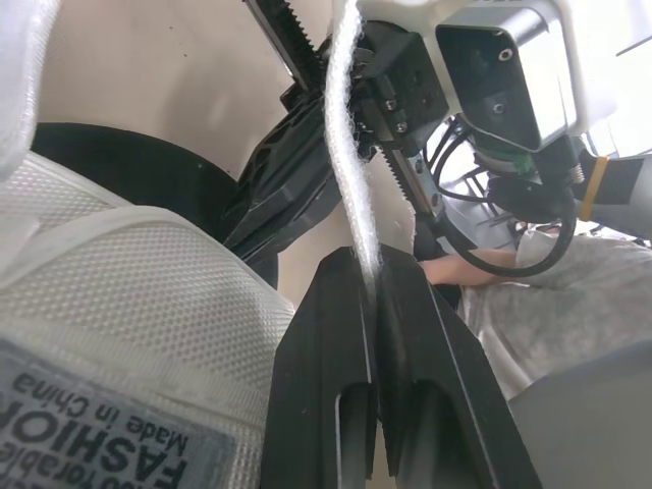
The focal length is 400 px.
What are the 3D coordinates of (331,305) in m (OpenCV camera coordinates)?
(0.000, 0.011, 0.068)

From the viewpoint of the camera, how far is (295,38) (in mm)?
148

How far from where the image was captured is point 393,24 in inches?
5.74

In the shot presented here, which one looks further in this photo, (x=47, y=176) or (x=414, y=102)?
(x=414, y=102)

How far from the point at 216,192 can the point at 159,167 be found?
0.072 ft

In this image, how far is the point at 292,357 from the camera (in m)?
0.061

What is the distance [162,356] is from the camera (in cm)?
7.5

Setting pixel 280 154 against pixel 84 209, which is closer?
pixel 84 209

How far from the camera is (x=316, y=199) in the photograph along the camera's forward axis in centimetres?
13.7

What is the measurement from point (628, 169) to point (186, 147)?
0.295 m

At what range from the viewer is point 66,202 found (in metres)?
0.086

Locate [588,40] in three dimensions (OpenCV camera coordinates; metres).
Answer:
(0.070, -0.054, 0.107)

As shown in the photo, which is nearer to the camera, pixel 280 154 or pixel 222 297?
pixel 222 297

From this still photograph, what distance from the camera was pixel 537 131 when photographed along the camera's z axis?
113 mm

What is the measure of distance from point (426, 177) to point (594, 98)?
0.067 m

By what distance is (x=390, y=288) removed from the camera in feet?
0.233

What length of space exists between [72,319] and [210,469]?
0.035 meters
